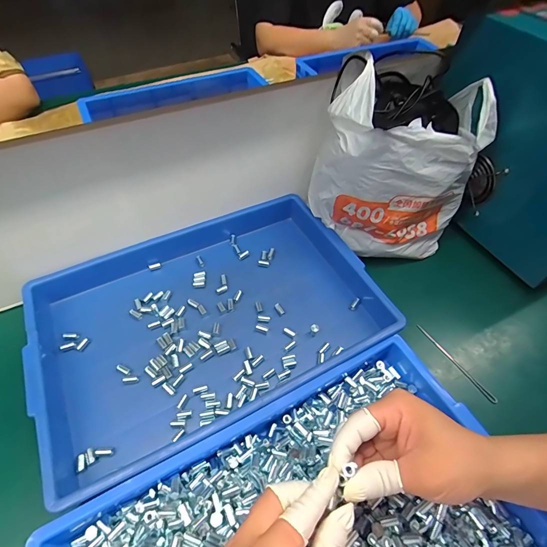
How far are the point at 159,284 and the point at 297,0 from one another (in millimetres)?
1049

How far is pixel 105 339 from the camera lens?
1.463 ft

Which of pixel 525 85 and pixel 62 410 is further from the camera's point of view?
pixel 525 85

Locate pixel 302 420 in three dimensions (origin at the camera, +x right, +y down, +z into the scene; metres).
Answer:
(0.033, 0.166, 0.385)

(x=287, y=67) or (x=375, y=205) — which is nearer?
(x=375, y=205)

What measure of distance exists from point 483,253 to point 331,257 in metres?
0.250

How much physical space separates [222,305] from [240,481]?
0.704ft

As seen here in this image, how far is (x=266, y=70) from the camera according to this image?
922mm

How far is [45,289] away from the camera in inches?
18.19

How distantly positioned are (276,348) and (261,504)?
210 millimetres

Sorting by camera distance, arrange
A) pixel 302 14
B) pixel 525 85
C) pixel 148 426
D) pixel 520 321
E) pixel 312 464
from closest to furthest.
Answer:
1. pixel 312 464
2. pixel 148 426
3. pixel 525 85
4. pixel 520 321
5. pixel 302 14

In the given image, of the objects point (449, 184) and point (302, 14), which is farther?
point (302, 14)

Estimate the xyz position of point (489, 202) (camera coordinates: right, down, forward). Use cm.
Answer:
(33.0, -10.9, 52.1)

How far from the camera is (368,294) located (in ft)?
1.575

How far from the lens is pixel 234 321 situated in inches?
18.21

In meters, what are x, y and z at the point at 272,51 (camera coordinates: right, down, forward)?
(-0.002, -0.677, 1.039)

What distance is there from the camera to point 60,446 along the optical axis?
37.1 centimetres

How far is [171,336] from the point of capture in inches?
17.52

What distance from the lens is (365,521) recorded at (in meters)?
0.310

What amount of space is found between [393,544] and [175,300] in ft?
1.188

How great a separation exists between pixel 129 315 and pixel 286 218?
0.292 meters

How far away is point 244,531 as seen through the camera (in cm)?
22.9

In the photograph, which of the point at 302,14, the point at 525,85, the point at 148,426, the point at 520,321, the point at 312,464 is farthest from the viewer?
the point at 302,14
